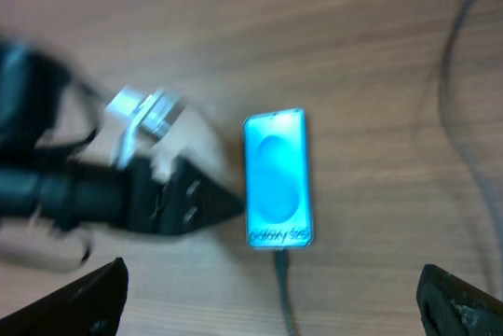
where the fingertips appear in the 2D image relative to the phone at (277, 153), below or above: below
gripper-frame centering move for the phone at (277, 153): right 0.1 inches, then down 2.1 inches
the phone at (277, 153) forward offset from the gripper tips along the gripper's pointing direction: 9.3 inches
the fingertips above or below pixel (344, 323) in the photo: above
